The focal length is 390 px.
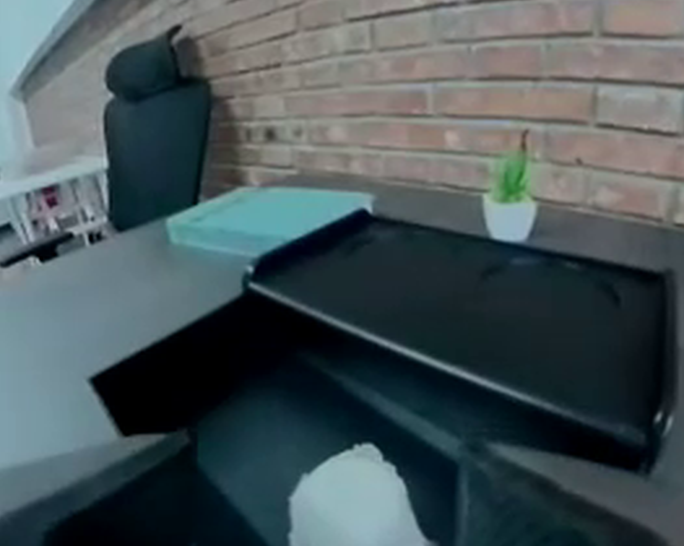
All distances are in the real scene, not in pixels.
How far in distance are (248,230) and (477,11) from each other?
46.0 centimetres

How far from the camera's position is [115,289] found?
42.2 cm

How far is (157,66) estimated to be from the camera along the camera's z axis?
88.3 centimetres

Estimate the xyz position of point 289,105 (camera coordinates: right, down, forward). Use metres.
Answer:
(-0.113, -0.369, 0.810)

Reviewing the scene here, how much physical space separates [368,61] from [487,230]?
38.9 centimetres

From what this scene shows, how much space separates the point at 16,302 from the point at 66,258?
13.8cm

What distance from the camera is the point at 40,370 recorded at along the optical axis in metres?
0.292

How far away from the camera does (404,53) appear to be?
59.7 cm

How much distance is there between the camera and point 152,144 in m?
0.964

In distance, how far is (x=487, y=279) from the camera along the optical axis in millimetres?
241

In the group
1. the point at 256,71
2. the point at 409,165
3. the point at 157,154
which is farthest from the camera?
the point at 157,154

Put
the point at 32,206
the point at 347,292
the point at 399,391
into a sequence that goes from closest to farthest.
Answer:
the point at 399,391
the point at 347,292
the point at 32,206

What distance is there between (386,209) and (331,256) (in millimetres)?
315

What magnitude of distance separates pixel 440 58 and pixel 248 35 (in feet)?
1.629

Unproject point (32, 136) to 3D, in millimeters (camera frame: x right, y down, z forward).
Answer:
(-3127, -1345, 3172)

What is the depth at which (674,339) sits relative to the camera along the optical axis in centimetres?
15.5

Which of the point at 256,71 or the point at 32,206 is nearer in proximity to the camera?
the point at 256,71

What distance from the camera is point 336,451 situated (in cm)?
21.2

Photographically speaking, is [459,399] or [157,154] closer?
[459,399]

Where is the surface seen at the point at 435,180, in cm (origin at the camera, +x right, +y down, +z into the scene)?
(16.3, -15.9, 65.9)

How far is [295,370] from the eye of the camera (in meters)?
0.272

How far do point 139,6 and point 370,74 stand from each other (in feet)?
3.276

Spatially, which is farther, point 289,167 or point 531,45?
point 289,167
